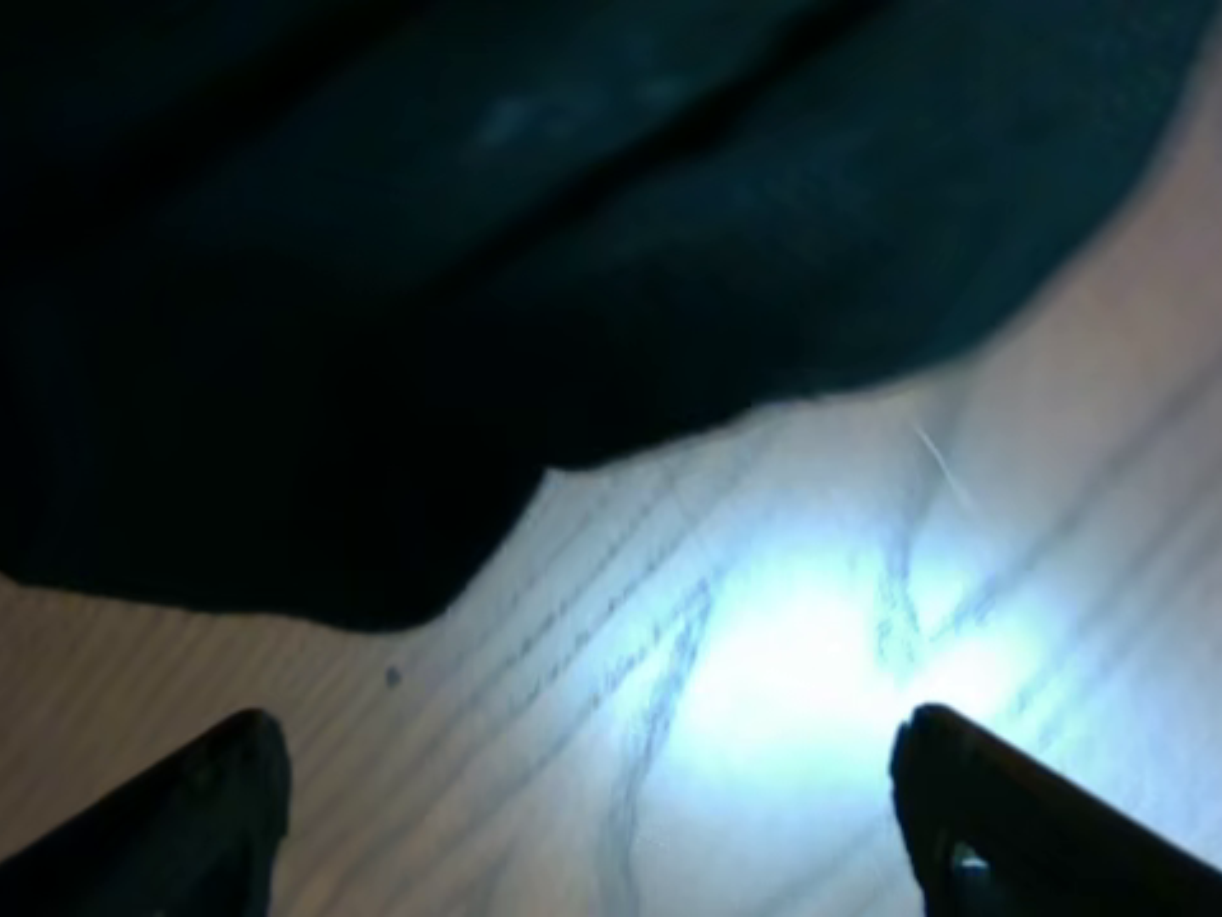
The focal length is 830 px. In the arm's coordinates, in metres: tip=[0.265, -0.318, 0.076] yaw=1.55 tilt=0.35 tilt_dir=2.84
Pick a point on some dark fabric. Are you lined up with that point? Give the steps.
Dark fabric: at (258, 268)
Where the gripper would land: (551, 571)
Error right in the picture ≈ -0.058 m
Error up in the picture ≈ 0.063 m
Picture right, in the arm's axes = (cos(yaw), sin(yaw)) = (cos(1.55), sin(1.55)) = (0.021, 1.000)
Picture up, in the arm's axes = (-sin(yaw), cos(yaw)) = (-1.000, 0.021)
Move = error right × picture right + error up × picture up = -0.058 × (0.021, 1.000) + 0.063 × (-1.000, 0.021) = (-0.064, -0.057) m
Goal = tip + move = (0.265, -0.318) + (-0.064, -0.057) = (0.201, -0.375) m
Distance to move = √((-0.064)² + (-0.057)²) = 0.086 m
Lined up (within 0.02 m)? 0.086 ≥ 0.02, so no
